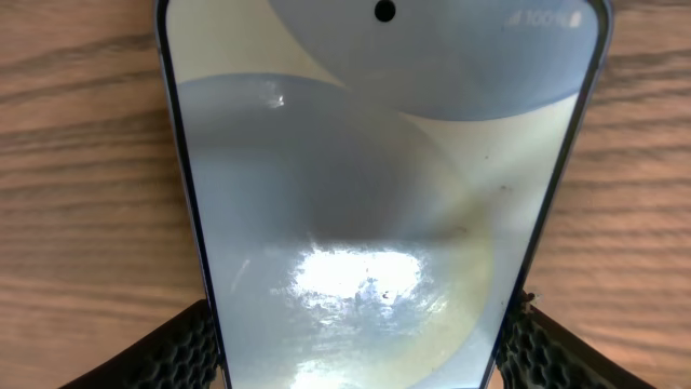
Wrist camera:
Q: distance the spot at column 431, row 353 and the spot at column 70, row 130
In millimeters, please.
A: 110 millimeters.
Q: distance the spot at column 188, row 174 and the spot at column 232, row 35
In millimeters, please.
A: 29 millimeters.
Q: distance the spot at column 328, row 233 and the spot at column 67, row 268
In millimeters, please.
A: 100 millimeters.
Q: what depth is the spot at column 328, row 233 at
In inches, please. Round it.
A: 3 inches.
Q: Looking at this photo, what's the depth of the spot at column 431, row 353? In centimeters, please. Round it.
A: 9 centimeters.
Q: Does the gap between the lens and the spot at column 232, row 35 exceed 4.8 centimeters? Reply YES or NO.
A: YES.
